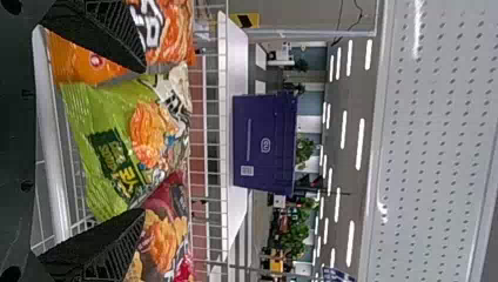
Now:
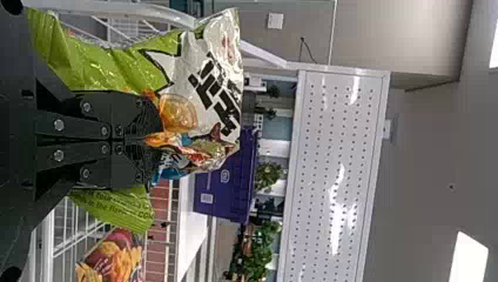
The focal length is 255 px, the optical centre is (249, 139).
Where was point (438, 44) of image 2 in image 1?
out of view
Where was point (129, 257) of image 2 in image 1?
[173, 230]
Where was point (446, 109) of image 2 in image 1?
out of view
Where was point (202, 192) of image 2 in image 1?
[242, 164]
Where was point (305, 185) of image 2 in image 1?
[399, 127]
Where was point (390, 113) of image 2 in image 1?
hidden
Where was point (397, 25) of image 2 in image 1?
out of view
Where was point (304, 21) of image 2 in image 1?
out of view
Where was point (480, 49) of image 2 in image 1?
out of view
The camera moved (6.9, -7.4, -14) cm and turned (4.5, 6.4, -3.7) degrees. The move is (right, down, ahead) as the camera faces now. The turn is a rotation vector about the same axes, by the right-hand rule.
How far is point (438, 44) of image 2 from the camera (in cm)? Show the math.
Match in image 1: out of view, so can't triangulate
Estimated depth ≈ 200.1 cm
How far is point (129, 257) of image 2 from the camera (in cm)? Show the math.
Match in image 1: (173, 230)
Lens distortion: small
Corrected for the turn = (173, 230) rotated by (-4.5, -6.4, 3.7) degrees = (131, 251)
Disparity in y = 251 − 257 = -6 px, too small to triangulate
Estimated depth ≈ 46.9 cm
